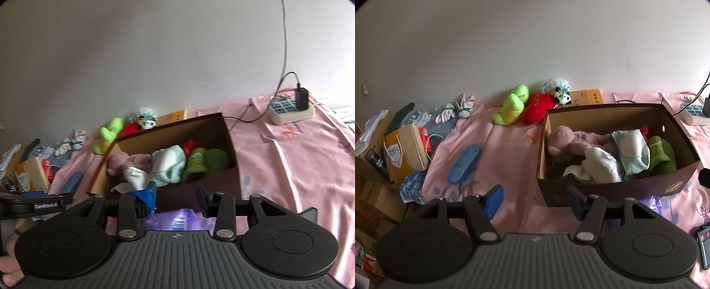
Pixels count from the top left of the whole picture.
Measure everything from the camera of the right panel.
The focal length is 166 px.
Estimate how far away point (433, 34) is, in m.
0.49
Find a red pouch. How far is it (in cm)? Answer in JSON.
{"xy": [536, 107], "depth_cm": 53.5}
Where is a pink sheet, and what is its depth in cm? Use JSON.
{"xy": [506, 145], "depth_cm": 51.5}
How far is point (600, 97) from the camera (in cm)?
56.8
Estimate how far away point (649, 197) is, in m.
0.23
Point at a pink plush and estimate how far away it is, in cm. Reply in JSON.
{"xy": [563, 142], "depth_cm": 32.6}
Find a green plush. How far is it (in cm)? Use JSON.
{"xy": [512, 104], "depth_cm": 52.8}
